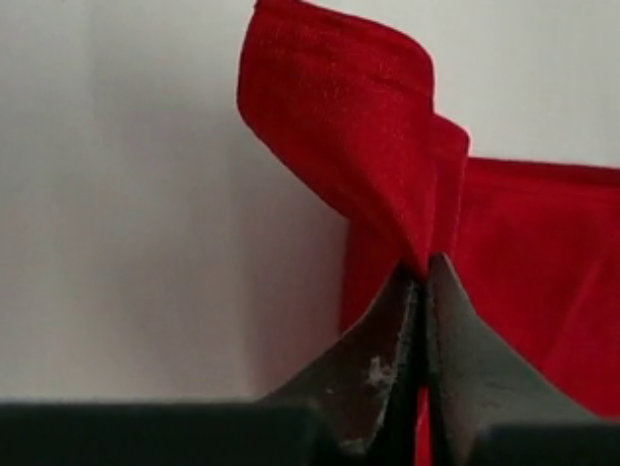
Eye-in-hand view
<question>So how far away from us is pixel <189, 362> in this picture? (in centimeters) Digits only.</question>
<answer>21.7</answer>
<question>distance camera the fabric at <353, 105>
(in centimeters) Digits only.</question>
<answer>12.7</answer>
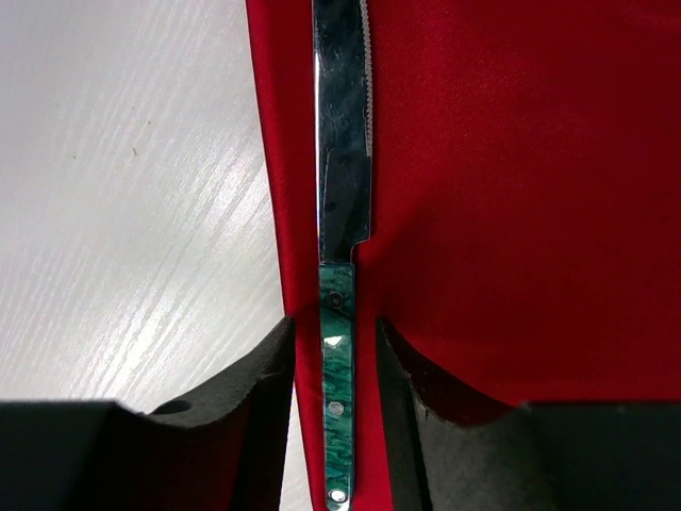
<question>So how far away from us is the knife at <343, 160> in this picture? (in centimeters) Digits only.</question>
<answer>12.8</answer>
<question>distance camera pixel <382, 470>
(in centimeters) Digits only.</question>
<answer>17.5</answer>
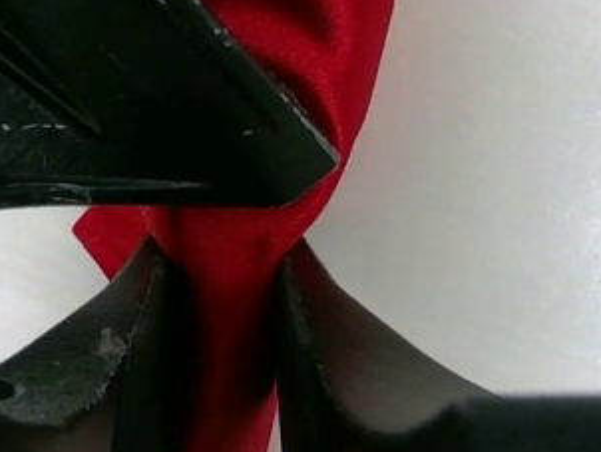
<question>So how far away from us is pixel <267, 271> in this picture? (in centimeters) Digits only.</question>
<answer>12.9</answer>
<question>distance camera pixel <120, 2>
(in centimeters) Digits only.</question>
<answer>9.3</answer>
